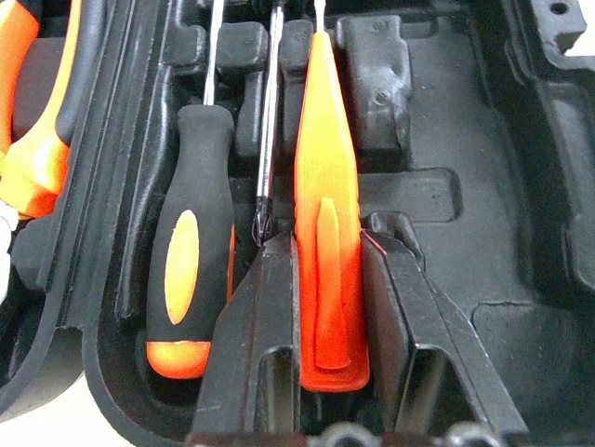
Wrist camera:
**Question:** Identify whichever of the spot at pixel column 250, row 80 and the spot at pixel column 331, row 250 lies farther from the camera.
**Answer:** spot at pixel column 250, row 80

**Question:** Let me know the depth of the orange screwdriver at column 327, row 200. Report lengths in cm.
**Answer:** 8.7

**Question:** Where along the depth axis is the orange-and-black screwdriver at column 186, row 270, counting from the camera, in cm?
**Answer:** 9.5

